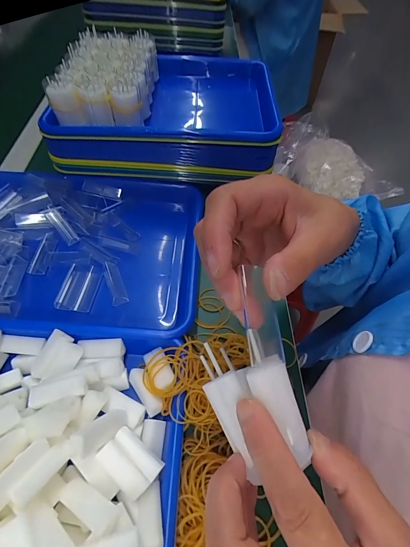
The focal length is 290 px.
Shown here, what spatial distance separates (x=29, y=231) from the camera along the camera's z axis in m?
0.382

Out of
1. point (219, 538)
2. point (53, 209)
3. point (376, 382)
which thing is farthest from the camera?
point (53, 209)

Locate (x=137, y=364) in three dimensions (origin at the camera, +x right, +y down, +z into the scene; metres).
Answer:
(-0.071, 0.096, 0.307)

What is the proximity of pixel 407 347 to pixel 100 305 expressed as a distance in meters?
0.295

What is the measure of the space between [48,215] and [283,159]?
1.418 metres

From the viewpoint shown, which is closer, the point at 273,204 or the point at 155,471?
the point at 273,204

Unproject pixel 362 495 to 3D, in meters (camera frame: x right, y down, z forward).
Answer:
(0.073, 0.102, 0.135)

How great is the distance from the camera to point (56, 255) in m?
0.365

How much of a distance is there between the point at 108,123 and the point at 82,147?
4.9 centimetres

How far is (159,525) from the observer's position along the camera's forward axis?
210mm

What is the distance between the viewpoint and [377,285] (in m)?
0.299

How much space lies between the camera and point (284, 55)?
1.349m

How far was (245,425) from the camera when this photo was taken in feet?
0.432

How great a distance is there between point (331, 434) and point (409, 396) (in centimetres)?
8.1

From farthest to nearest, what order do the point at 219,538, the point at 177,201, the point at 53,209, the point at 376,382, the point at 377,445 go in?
1. the point at 177,201
2. the point at 53,209
3. the point at 376,382
4. the point at 377,445
5. the point at 219,538

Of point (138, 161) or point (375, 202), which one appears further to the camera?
point (138, 161)

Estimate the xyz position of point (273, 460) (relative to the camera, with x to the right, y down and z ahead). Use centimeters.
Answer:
(2.8, 7.7, 12.0)

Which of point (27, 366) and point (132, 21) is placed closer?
point (27, 366)

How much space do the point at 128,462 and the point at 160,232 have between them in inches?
10.94

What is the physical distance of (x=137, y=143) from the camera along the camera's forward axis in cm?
39.5

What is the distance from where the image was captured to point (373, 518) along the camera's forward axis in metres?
0.131

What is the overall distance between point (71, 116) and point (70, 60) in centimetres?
9.0

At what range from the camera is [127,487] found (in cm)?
22.3
